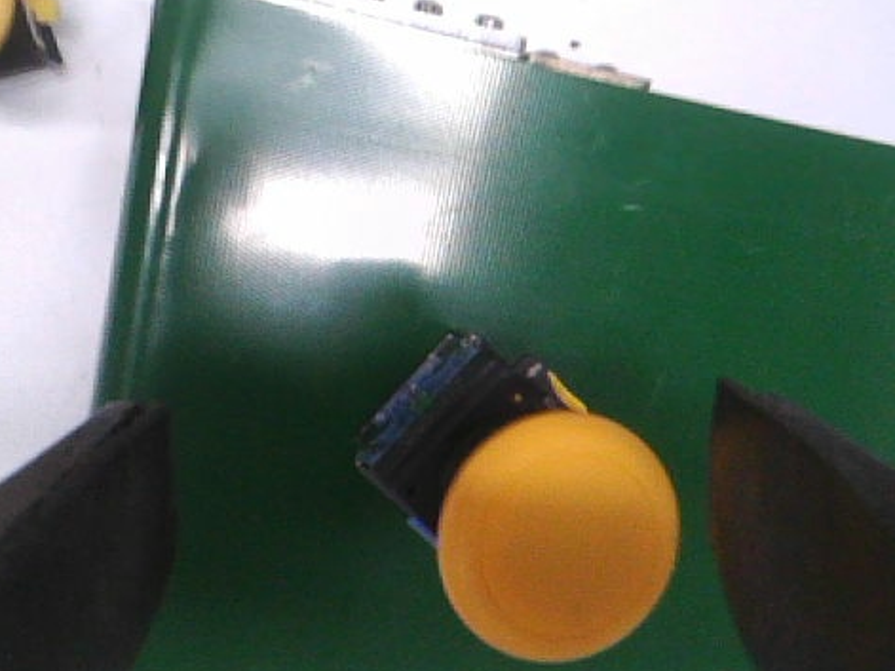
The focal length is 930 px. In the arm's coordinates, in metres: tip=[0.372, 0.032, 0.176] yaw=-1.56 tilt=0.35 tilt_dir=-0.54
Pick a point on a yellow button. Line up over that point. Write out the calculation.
Yellow button: at (538, 519)
Going straight down, the gripper lands at: (347, 368)
Error right in the picture ~ 0.018 m
Error up in the picture ~ -0.006 m
Picture right, in the arm's axes = (cos(yaw), sin(yaw)) = (cos(-1.56), sin(-1.56)) = (0.011, -1.000)
Picture up, in the arm's axes = (-sin(yaw), cos(yaw)) = (1.000, 0.011)
Move = error right * picture right + error up * picture up = 0.018 * (0.011, -1.000) + (-0.006) * (1.000, 0.011) = (-0.006, -0.018) m
Target = tip + move = (0.372, 0.032) + (-0.006, -0.018) = (0.366, 0.014) m
Distance to move = sqrt((-0.006)**2 + (-0.018)**2) = 0.019 m
Lined up before the move (within 0.02 m)? 0.019 < 0.02, so yes
